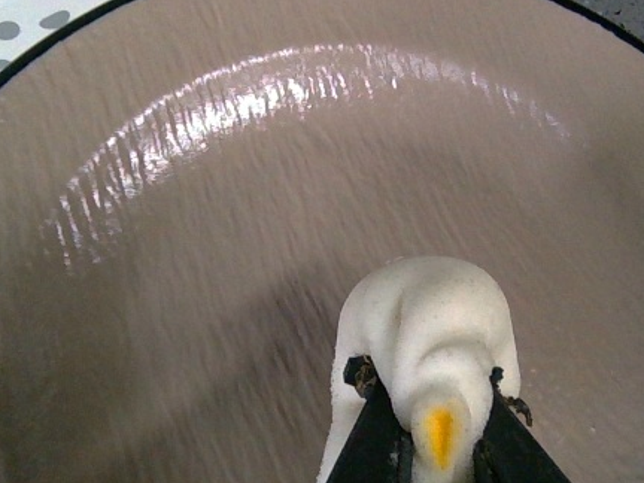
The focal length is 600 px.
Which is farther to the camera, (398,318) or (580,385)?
(580,385)

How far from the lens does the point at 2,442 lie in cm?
12.9

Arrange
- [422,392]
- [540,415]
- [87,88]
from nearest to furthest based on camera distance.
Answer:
[422,392] → [540,415] → [87,88]

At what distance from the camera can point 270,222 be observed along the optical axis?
0.546ft

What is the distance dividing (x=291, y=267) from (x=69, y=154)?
65 mm

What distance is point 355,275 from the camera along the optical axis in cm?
15.9

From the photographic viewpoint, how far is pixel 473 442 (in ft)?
0.241

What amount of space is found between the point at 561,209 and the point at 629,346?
0.140ft

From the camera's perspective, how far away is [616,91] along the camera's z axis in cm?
16.5

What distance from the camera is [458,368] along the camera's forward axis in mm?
76

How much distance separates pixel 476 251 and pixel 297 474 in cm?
7.5

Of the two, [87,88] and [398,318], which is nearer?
[398,318]

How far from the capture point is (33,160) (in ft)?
0.513

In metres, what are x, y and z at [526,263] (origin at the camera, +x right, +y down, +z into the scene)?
(0.056, 0.006, 0.159)

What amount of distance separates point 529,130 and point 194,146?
0.098 meters

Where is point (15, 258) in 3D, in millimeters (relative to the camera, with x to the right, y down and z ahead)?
(-73, 4, 148)

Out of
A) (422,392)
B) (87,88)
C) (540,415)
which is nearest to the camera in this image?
(422,392)

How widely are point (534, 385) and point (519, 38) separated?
4.01 inches

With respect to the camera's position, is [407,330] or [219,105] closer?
[407,330]

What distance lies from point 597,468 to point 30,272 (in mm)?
141

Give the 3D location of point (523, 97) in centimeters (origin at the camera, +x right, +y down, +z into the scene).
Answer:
(6.0, -4.3, 17.5)

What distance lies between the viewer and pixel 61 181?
0.158 meters

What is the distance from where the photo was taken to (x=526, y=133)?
0.567 ft
